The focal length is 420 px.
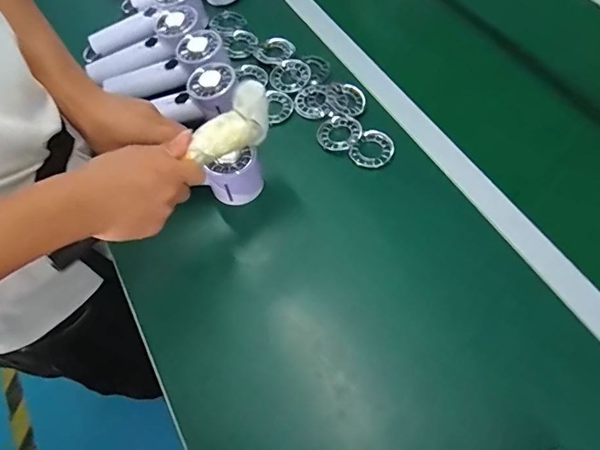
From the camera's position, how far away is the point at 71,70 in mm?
472

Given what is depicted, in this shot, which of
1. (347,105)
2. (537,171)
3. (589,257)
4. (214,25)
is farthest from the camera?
(537,171)

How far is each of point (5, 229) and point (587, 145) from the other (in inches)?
42.06

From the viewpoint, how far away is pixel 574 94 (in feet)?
3.15

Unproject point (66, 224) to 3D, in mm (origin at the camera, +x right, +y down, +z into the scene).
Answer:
(-185, -1, 349)

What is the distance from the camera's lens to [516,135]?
1007 millimetres

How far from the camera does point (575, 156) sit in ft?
3.07

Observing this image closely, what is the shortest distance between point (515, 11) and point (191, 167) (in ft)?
3.15

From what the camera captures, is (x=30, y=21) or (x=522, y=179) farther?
(x=522, y=179)

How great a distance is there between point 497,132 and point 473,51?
0.20 meters

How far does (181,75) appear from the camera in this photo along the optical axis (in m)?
0.59

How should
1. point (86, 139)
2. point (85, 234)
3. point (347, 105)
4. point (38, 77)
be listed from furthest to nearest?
point (347, 105)
point (86, 139)
point (38, 77)
point (85, 234)

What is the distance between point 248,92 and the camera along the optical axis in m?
0.44

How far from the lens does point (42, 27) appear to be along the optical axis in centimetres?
46.0

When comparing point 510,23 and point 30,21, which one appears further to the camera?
point 510,23

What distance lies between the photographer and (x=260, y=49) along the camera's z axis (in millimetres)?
651

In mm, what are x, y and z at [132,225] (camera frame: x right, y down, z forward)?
(-149, 1, 389)

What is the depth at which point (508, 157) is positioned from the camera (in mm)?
1024

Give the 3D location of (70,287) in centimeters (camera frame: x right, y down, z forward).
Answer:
(-25.6, 7.0, 49.1)

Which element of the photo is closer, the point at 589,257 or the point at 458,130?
the point at 589,257

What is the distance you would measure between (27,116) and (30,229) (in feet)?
0.47

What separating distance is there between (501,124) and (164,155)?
893 millimetres

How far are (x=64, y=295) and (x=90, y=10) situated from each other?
929mm
